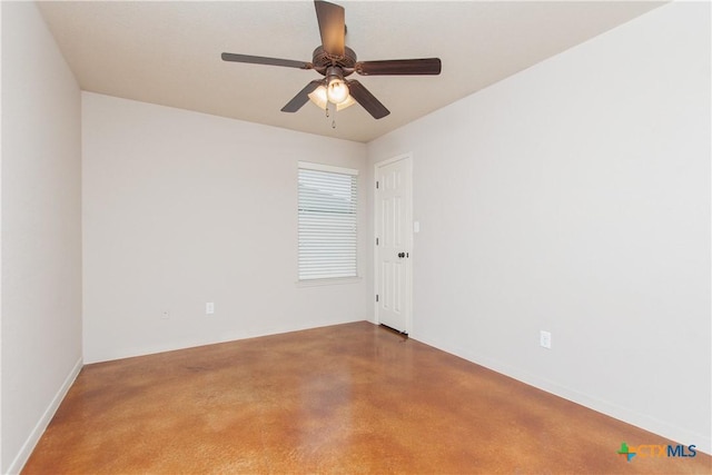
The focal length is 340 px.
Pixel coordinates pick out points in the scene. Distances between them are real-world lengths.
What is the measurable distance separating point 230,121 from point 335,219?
175 centimetres

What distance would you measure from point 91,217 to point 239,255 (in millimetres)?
1410

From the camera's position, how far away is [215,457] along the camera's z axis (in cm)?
180

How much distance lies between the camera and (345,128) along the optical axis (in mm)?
4152

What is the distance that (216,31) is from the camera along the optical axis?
223 centimetres

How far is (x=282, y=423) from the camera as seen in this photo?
2.14m

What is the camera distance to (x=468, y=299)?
3.25 metres

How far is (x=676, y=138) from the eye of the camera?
197 centimetres

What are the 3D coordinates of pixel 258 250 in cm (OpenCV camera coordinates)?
(-116, 16, 402)

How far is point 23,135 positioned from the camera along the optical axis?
1833 mm

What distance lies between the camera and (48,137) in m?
2.22

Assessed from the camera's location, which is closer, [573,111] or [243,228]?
[573,111]

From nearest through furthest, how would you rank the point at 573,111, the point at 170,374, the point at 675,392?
the point at 675,392 → the point at 573,111 → the point at 170,374

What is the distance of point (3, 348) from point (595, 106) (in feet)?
12.1

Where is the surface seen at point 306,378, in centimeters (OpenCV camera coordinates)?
(-41, 118, 282)

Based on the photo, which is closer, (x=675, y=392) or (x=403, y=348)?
(x=675, y=392)

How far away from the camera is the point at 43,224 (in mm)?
2123

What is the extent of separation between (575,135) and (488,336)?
70.4 inches

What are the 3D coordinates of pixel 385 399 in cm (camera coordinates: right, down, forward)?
(21, 118, 245)

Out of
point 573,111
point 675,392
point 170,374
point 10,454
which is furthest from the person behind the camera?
point 170,374

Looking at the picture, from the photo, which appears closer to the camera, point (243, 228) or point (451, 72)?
point (451, 72)

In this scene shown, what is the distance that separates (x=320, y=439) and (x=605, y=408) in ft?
6.20

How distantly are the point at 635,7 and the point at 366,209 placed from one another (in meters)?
3.33
